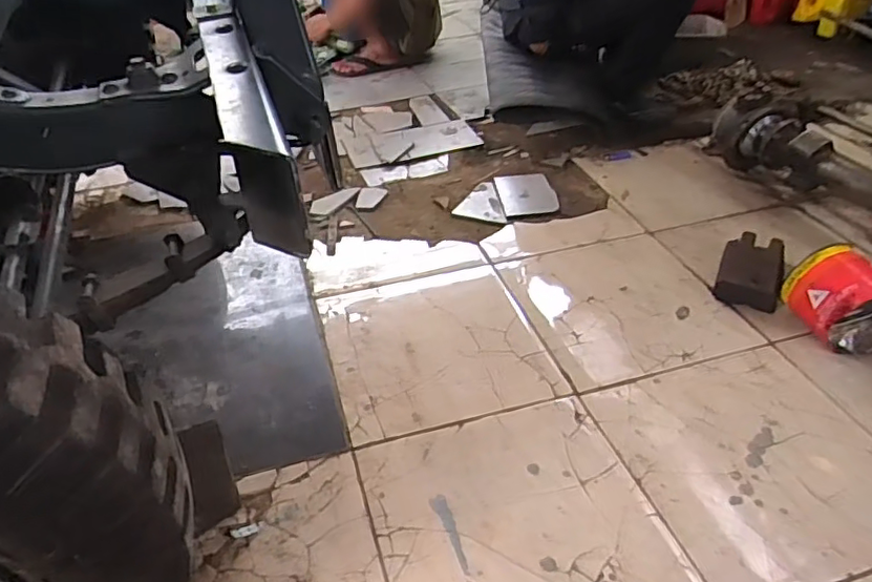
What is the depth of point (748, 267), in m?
1.301
